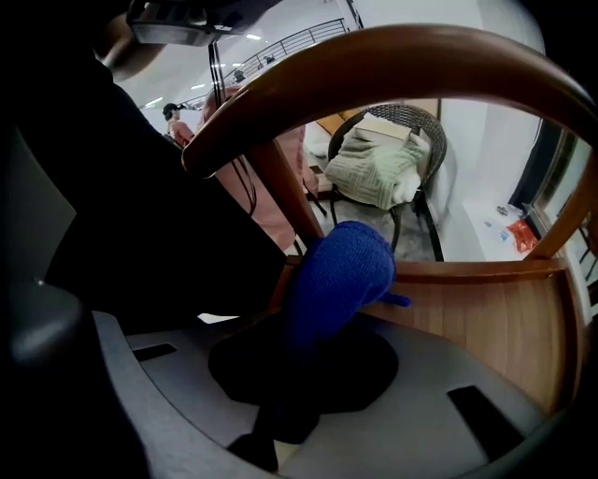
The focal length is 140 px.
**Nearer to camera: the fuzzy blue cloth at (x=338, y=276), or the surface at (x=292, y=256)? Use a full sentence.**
Comparing the fuzzy blue cloth at (x=338, y=276) and the surface at (x=292, y=256), the smaller distance from the camera belongs to the fuzzy blue cloth at (x=338, y=276).

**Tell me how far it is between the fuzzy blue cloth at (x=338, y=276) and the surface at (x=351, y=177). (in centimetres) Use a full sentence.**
distance from the fuzzy blue cloth at (x=338, y=276) to the surface at (x=351, y=177) is roughly 50.4 centimeters

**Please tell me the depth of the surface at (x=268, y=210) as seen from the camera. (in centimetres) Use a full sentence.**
As far as I can tell, the surface at (x=268, y=210) is 49.2 centimeters from the camera.

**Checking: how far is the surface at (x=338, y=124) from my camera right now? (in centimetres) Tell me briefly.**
The depth of the surface at (x=338, y=124) is 88.9 centimeters.

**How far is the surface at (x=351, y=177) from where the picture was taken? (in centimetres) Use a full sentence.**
The range from the camera to the surface at (x=351, y=177) is 49.0 centimeters.

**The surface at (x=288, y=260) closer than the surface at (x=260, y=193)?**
Yes.

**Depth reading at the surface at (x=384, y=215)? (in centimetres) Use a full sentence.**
Along the camera's viewing axis, the surface at (x=384, y=215) is 90.9 centimeters out.

